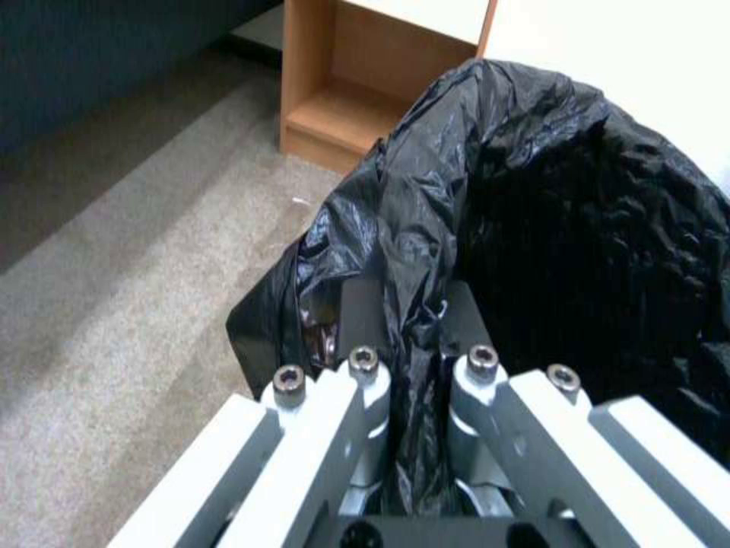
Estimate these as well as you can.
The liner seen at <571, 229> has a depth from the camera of 187 mm.
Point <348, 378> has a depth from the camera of 90 mm.
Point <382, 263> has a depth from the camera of 121 mm.
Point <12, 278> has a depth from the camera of 521 mm.
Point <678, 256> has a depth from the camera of 177 mm.
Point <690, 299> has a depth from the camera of 178 mm.
